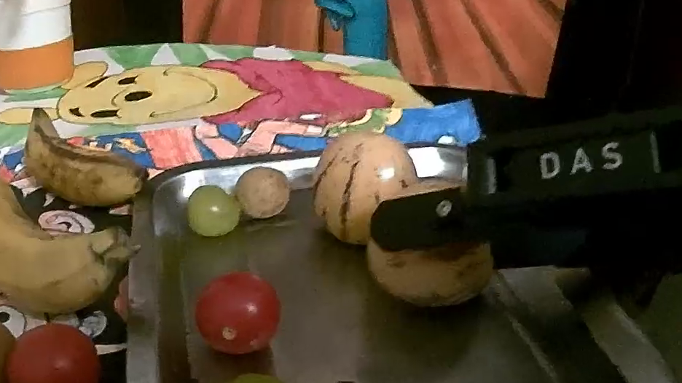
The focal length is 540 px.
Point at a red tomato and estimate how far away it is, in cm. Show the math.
Position in the image: (239, 309)
Edge pixels: (195, 313), (280, 313)
Span in pixels = 280 - 195 = 85 px
Real span ≈ 3.0 cm
Depth = focal length · real span / span in pixels = 540 · 3.0 / 85 = 19.1 cm
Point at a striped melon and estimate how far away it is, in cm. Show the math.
Position in the image: (361, 170)
Edge pixels: (323, 222), (393, 138)
Span in pixels = √((393 - 323)² + (222 - 138)²) = 109 px
Real span ≈ 5.0 cm
Depth = focal length · real span / span in pixels = 540 · 5.0 / 109 = 24.8 cm
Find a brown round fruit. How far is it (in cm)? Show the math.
Position in the image: (263, 190)
Edge pixels: (234, 192), (289, 192)
Span in pixels = 289 - 234 = 55 px
Real span ≈ 2.7 cm
Depth = focal length · real span / span in pixels = 540 · 2.7 / 55 = 26.5 cm
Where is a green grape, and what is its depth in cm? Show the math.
Position in the image: (215, 213)
Edge pixels: (187, 211), (240, 211)
Span in pixels = 240 - 187 = 53 px
Real span ≈ 2.5 cm
Depth = focal length · real span / span in pixels = 540 · 2.5 / 53 = 25.5 cm
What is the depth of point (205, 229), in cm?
25.7
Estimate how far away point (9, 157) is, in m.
0.323
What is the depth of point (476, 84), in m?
0.786
